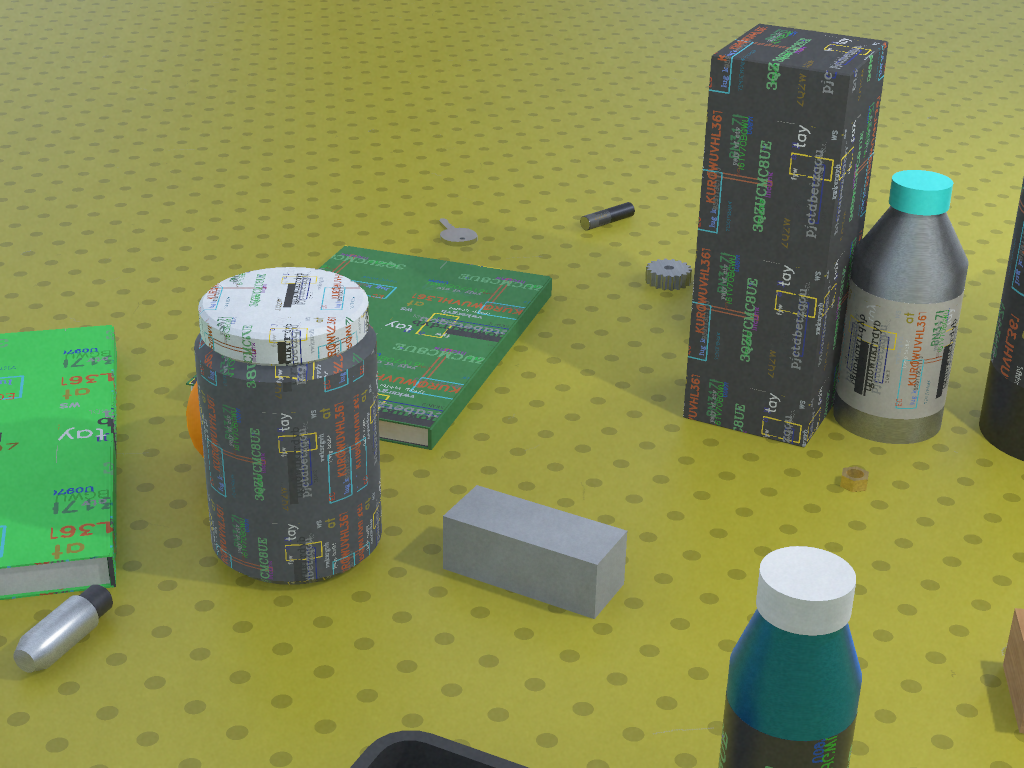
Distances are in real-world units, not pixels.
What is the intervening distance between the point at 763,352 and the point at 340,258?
0.313 meters

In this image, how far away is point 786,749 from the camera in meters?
0.484

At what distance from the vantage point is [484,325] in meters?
0.888

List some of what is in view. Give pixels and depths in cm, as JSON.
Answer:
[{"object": "key", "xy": [456, 235], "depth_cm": 103.6}, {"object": "jar", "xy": [289, 423], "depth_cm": 63.3}]

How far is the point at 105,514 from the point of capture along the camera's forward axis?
694mm

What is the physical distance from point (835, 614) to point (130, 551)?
35.9 centimetres

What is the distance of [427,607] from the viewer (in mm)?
664

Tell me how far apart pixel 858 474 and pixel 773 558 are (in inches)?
11.51

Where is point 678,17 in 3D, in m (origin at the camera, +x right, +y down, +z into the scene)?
(0.174, -0.384, 1.589)

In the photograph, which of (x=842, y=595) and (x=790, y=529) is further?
(x=790, y=529)

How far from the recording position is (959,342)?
2.981ft

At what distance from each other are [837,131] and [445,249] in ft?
1.206

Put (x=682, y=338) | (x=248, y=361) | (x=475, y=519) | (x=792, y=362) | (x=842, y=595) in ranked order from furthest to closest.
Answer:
(x=682, y=338) → (x=792, y=362) → (x=475, y=519) → (x=248, y=361) → (x=842, y=595)

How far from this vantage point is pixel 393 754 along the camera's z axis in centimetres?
55.8

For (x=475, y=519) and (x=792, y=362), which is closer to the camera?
(x=475, y=519)

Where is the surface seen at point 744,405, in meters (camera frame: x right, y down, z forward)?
(0.122, 0.011, 0.799)

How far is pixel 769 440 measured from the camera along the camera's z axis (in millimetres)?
800

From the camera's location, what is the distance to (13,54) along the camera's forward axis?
1.424 metres
